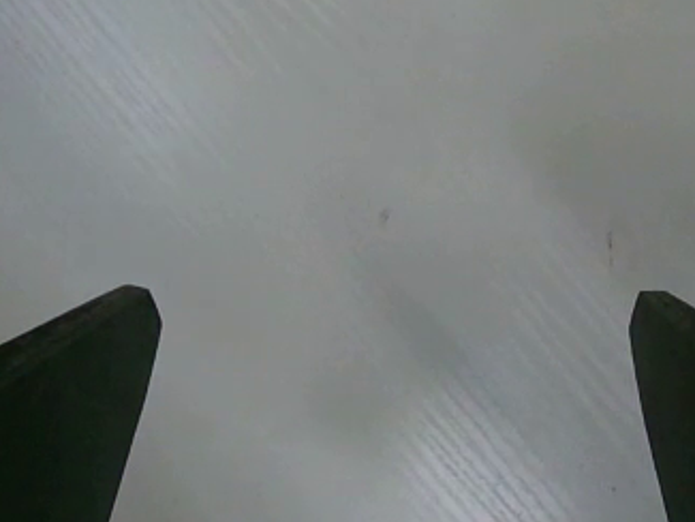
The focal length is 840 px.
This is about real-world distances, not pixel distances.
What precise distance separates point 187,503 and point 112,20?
172mm

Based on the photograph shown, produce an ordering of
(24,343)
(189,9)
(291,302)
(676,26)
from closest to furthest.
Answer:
1. (24,343)
2. (676,26)
3. (189,9)
4. (291,302)

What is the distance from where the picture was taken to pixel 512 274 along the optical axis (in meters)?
0.27

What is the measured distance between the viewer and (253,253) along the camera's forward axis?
0.28 m

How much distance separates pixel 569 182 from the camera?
0.826ft

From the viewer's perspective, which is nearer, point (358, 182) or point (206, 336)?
point (358, 182)

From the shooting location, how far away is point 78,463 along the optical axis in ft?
0.41

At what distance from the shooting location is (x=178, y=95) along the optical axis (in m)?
0.27

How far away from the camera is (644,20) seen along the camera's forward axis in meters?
0.23

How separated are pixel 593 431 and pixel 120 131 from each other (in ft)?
0.60

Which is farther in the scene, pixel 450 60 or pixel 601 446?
pixel 601 446

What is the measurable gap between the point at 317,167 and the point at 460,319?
0.07 m

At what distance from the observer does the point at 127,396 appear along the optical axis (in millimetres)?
144

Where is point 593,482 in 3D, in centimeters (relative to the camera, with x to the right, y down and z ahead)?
(8.3, 7.4, 28.1)

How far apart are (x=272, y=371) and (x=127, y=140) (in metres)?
0.09

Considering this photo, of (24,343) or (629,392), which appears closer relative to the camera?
(24,343)

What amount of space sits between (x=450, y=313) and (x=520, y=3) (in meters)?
0.10

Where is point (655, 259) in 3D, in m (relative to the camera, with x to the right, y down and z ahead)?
(0.095, 0.000, 0.253)

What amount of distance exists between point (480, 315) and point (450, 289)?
1.3 cm

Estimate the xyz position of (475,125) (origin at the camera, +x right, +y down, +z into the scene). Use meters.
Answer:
(0.039, -0.041, 0.252)

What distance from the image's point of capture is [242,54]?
261 millimetres

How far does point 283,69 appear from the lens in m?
0.26

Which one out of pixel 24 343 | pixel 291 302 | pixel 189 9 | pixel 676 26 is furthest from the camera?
pixel 291 302
